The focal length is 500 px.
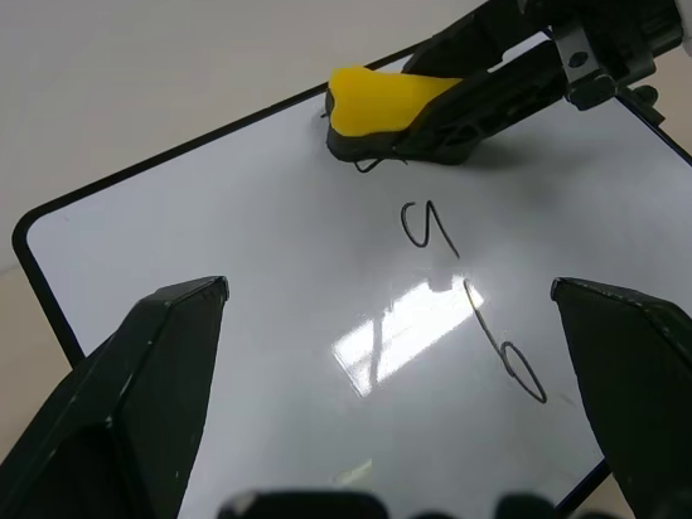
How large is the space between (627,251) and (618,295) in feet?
0.488

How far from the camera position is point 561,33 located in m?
0.173

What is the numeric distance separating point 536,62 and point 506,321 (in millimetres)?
98

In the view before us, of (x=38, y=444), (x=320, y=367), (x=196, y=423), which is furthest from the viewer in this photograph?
(x=320, y=367)

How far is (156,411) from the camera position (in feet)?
0.227

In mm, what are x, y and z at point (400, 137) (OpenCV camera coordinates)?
(23, -51, 209)

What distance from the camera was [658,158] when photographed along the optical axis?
0.242m

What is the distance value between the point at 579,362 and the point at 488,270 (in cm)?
10.4

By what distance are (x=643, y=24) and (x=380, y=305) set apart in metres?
0.132

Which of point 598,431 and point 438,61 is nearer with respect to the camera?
point 598,431

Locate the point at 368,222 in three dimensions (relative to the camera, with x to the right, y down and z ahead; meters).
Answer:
(0.009, -0.015, 0.205)

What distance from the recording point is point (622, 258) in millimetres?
210

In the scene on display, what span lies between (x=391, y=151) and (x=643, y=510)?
16.7 cm

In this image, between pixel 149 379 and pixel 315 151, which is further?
pixel 315 151

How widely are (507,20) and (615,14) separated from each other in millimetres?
45

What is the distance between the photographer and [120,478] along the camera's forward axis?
0.063 metres

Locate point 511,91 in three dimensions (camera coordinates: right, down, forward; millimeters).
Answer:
(62, -64, 187)

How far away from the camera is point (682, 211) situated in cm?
22.6

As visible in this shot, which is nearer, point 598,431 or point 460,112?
point 598,431

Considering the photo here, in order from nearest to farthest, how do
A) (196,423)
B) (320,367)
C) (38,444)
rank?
(38,444) < (196,423) < (320,367)

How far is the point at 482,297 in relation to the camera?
0.631 ft

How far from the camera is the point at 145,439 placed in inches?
2.60

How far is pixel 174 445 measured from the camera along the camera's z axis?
0.075 meters
